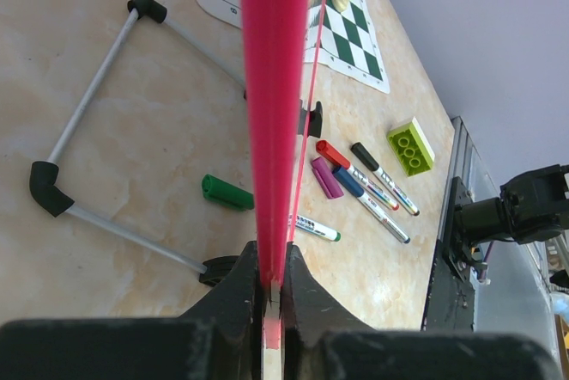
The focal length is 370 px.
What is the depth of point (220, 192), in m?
0.240
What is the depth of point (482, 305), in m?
0.562
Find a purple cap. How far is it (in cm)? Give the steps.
Pixel: (322, 172)
Edges: (315, 159), (336, 198)
Apparent span = √((336 - 315)² + (198 - 159)²) = 44 px
True span ≈ 4.1 cm
Distance from the camera = focal length · true span / apparent span = 370 · 4.1 / 44 = 34.5 cm
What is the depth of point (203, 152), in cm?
24.8
